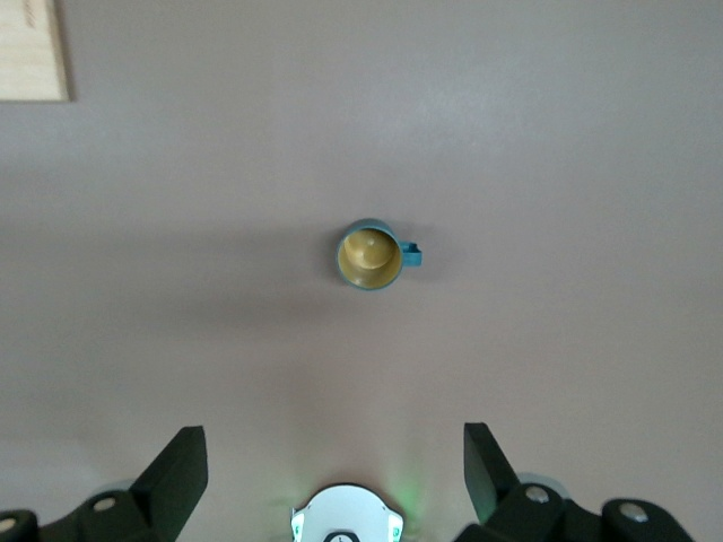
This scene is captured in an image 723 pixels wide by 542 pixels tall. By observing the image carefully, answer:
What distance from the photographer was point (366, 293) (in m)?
0.643

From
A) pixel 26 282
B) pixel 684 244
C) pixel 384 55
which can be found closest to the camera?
pixel 384 55

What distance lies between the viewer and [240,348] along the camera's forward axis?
2.204ft

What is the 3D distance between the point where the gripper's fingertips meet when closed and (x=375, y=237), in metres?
0.464

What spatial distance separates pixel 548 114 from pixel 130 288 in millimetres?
642

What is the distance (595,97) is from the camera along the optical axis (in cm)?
56.4

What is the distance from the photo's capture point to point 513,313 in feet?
2.105

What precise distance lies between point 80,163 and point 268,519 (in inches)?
25.38

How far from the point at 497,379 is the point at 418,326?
0.150 metres

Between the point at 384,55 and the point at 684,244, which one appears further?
the point at 684,244

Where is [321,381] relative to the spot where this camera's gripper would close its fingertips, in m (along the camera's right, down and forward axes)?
(-0.056, 0.109, 0.517)

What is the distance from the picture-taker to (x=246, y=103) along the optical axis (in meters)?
0.582

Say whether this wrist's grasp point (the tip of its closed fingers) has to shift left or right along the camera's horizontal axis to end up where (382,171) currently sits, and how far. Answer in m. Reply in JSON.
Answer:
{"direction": "right", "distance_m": 0.035}

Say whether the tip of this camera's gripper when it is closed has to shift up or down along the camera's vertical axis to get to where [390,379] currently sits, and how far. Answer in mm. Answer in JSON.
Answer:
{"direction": "down", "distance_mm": 106}

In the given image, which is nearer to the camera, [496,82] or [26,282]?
[496,82]

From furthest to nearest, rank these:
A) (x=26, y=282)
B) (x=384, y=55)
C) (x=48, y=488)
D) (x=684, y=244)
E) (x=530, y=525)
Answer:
(x=48, y=488)
(x=26, y=282)
(x=684, y=244)
(x=384, y=55)
(x=530, y=525)

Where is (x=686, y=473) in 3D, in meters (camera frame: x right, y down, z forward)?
(0.518, 0.324, 0.698)

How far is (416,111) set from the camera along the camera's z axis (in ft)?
1.891

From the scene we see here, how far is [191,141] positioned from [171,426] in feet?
1.488

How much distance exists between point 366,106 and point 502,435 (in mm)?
538

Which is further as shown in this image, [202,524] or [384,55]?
[202,524]

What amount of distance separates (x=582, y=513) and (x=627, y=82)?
0.615 meters

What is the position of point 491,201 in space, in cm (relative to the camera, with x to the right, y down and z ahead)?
(17.6, -9.8, 60.3)

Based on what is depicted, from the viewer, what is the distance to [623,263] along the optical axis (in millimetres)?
617

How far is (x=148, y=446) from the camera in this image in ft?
2.374

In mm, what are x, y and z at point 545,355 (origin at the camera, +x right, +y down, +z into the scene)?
(272, 124, 657)

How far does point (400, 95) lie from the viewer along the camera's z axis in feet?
1.878
